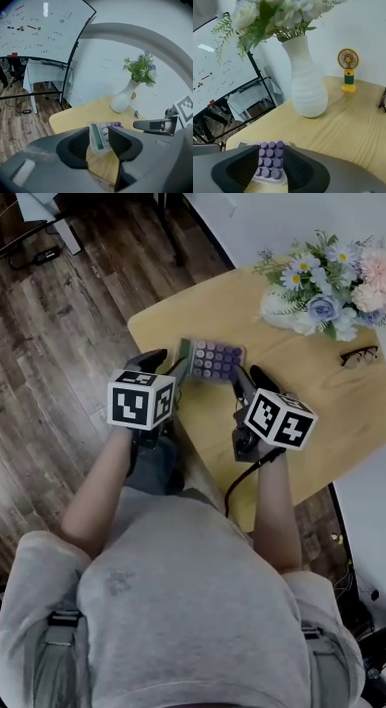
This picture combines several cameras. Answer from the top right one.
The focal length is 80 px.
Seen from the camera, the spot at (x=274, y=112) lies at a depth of 29.8 cm.
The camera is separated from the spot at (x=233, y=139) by 22.1 cm.
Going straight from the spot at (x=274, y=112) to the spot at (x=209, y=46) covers 94.7 cm.
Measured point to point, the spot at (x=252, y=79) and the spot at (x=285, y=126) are 75.0 cm apart.
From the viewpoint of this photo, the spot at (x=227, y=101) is 71.3 cm away.
